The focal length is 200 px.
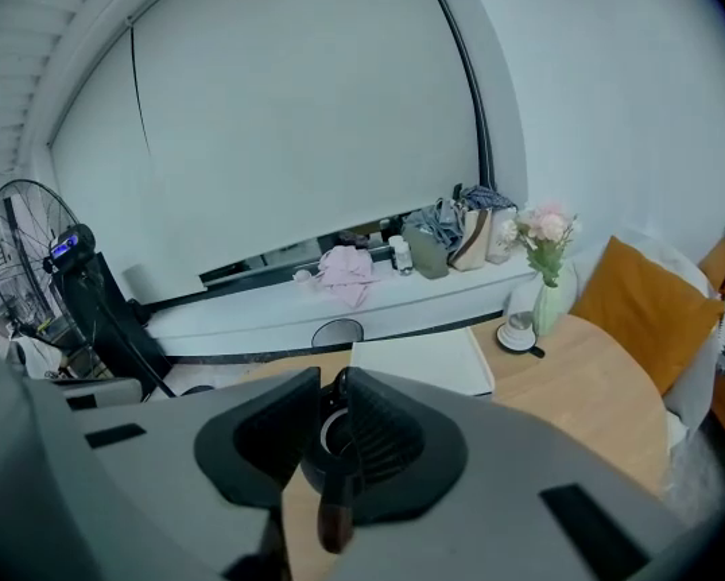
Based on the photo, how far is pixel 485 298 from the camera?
2.701 ft

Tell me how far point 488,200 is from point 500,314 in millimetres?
510

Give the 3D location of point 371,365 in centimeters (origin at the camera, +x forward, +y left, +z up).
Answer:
(36.6, -1.8, -13.8)

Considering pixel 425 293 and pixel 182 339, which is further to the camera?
pixel 182 339

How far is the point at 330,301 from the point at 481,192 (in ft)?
2.541

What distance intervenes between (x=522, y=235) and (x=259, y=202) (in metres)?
0.915

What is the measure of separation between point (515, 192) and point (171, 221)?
5.261 ft

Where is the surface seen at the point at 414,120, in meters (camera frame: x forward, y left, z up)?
(0.664, -0.227, 0.674)

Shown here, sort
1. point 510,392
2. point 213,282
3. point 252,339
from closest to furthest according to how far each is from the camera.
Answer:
1. point 510,392
2. point 252,339
3. point 213,282

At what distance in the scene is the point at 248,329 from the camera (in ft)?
2.984

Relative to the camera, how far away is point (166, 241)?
80.6 centimetres

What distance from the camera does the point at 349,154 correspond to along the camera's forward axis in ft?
2.353

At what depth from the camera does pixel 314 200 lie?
31.38 inches

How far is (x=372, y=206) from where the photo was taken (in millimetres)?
835

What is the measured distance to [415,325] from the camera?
2.919 feet

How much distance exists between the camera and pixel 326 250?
1025mm

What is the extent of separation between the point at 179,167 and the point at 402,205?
42.22 inches

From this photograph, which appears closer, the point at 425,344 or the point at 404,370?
the point at 404,370

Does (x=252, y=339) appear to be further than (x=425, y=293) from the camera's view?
Yes

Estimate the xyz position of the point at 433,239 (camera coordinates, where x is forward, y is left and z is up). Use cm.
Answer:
(76.1, -27.5, 19.4)

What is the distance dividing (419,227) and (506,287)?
0.452 metres

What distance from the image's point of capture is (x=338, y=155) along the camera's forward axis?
716 millimetres

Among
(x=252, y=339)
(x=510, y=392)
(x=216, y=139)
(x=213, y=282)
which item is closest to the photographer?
(x=510, y=392)
